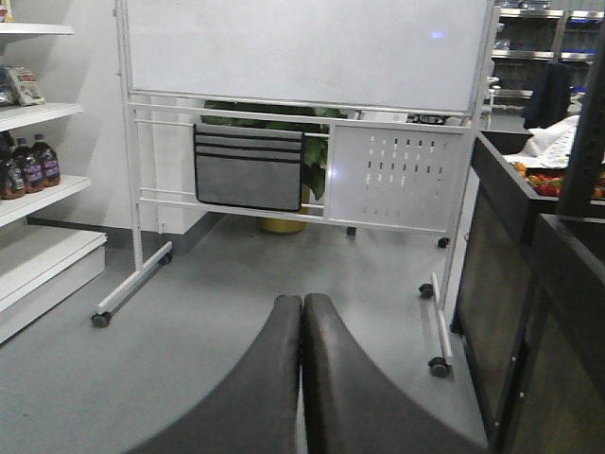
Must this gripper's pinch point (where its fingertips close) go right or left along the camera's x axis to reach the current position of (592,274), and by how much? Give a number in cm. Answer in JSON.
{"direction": "right", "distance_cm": 40.2}

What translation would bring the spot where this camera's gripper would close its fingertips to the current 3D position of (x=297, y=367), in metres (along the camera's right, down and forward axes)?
(-0.001, -0.002, -0.036)

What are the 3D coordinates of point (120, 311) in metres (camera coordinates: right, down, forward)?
(-0.669, 0.366, 1.752)

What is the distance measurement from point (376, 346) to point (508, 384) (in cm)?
59.2

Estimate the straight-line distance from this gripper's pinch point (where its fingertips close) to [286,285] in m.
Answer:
1.899

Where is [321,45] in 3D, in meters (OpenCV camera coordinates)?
(0.067, -0.528, 1.473)

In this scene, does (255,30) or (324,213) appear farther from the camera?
(324,213)

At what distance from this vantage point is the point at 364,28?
1476 mm

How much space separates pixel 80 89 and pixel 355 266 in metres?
1.475

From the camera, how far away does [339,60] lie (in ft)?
4.814

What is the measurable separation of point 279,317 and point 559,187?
126.8 cm

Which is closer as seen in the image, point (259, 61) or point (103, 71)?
point (259, 61)

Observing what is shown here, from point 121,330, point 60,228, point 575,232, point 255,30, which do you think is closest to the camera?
point 575,232

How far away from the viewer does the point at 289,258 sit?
7.285ft

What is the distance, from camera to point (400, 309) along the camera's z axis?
188.1 centimetres

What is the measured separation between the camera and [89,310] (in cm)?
175.4

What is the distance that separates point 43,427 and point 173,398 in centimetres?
35.0

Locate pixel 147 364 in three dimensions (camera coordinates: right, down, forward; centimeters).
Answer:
(-48.2, 47.8, 148.8)

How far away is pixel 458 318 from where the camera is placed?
175.7cm

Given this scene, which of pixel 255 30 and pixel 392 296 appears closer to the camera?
pixel 255 30

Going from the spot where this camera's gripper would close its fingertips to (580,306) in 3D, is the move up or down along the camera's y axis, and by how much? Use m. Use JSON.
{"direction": "down", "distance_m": 0.104}

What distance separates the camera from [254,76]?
1.548 meters

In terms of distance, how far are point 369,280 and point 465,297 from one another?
20.45 inches

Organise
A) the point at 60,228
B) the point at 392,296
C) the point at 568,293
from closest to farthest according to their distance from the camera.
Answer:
the point at 568,293, the point at 392,296, the point at 60,228

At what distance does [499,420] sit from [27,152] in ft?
5.835

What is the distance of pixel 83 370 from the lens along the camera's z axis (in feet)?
4.981

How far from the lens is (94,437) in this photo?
1.271 m
